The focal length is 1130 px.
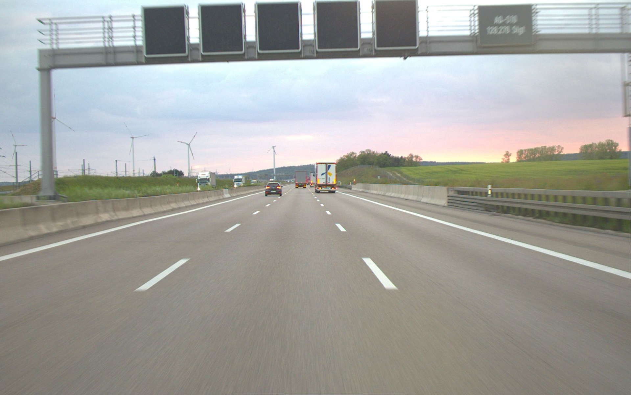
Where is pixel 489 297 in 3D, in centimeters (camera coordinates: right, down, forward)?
(250, 147, 1596)

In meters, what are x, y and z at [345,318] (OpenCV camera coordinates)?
(0.40, 1.51, 13.68)

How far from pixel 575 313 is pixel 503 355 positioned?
139 inches

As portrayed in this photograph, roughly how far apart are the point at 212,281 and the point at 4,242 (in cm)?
924

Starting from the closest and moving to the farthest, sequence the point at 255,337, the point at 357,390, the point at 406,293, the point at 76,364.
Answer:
the point at 357,390, the point at 76,364, the point at 255,337, the point at 406,293

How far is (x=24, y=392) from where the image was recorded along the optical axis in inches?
342

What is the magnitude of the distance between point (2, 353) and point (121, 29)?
87.0ft

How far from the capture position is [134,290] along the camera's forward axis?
1702cm

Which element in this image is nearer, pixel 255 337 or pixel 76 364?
pixel 76 364

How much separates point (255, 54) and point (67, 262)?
14353 millimetres

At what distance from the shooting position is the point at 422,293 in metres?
16.6

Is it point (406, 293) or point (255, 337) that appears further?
point (406, 293)

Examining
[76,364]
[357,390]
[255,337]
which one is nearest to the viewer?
[357,390]

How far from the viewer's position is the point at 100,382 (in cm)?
907

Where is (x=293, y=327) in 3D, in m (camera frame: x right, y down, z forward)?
(-0.22, 1.49, 12.65)

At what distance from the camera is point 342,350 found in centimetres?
1093

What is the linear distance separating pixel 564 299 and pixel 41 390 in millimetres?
8908

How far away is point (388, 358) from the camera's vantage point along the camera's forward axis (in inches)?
408

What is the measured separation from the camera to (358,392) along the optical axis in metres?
8.75

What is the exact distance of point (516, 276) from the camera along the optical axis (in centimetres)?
1942

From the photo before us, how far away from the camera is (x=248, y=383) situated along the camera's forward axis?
901 centimetres

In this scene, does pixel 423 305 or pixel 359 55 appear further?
pixel 359 55

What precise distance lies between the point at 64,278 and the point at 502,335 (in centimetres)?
951
